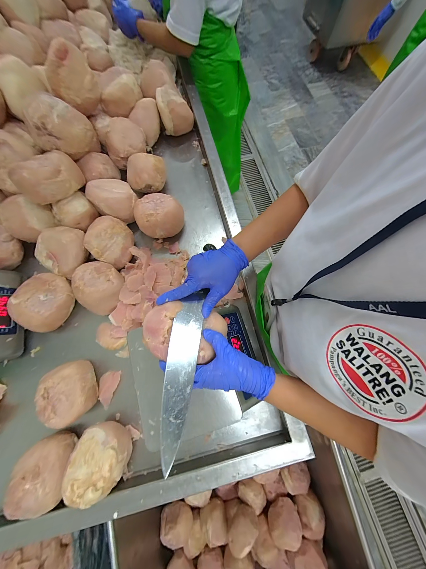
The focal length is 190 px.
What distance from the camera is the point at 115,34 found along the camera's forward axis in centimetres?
91.4

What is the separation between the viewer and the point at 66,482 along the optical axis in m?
0.36

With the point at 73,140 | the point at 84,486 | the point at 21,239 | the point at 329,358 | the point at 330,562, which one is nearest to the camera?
the point at 329,358

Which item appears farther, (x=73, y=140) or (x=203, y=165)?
(x=203, y=165)

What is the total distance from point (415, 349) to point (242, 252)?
9.98 inches

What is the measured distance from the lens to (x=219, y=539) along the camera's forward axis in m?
0.70

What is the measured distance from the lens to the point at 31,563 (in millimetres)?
502

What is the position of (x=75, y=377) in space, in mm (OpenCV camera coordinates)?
(-302, 204, 419)

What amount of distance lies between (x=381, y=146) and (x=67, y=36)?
4.256 feet

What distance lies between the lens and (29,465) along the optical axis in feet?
1.24

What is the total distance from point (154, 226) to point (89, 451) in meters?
0.51

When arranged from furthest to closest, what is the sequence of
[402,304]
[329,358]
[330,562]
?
[330,562], [329,358], [402,304]

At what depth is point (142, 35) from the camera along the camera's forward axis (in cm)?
76.3

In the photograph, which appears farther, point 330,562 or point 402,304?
point 330,562

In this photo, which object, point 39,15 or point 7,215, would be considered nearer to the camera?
point 7,215

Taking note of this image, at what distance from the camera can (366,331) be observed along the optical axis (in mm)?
183

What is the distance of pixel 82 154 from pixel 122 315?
1.547 ft

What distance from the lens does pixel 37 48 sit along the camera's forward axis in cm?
62.7

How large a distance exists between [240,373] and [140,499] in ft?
1.14

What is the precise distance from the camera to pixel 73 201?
1.704ft

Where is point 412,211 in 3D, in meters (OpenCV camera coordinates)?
(0.160, -0.058, 0.153)

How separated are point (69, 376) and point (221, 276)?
1.303 feet

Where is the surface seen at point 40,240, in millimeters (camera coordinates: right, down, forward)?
(-464, -119, 514)
